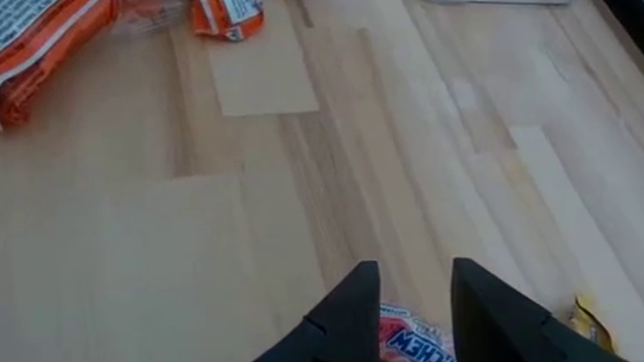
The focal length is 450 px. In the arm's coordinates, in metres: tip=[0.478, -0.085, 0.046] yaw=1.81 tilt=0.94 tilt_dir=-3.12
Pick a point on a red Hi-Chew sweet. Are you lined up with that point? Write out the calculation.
Red Hi-Chew sweet: pixel (417, 351)
Spot straight below the gripper: (345, 334)
Offset right in the picture ≈ 0.022 m
Offset up in the picture ≈ -0.005 m
Picture right, in the arm's axes = (cos(yaw), sin(yaw)) = (cos(1.81), sin(1.81)) = (-0.237, 0.972)
Picture up, in the arm's axes = (-sin(yaw), cos(yaw)) = (-0.972, -0.237)
Move = offset right · picture right + offset up · picture up = 0.022 · (-0.237, 0.972) + (-0.005) · (-0.972, -0.237) = (0.000, 0.023) m
Goal = tip + move = (0.478, -0.085) + (0.000, 0.023) = (0.478, -0.062) m
Length of the move = √(0.000² + 0.023²) = 0.023 m
Lined up (within 0.02 m)? 0.023 ≥ 0.02, so no
